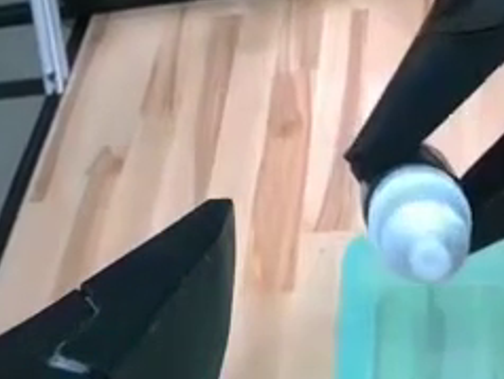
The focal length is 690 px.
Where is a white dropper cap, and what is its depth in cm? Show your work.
Location: (416, 219)
Opposite edges: (420, 161), (420, 280)
Size in pixels = 280 - 161 = 119 px
True size ~ 2.0 cm
Distance = focal length * true size / size in pixels = 690 * 2.0 / 119 = 11.6 cm
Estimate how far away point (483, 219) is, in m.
0.132
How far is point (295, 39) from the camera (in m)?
0.673
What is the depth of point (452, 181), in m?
0.122
